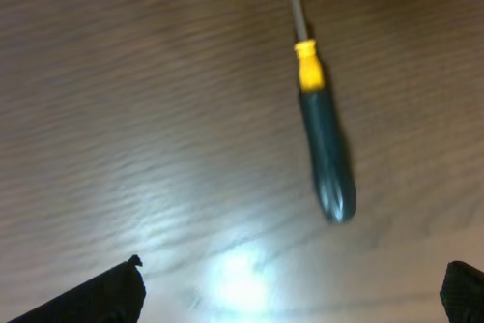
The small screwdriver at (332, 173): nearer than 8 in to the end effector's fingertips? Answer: yes
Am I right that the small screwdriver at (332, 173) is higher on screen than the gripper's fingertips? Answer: yes
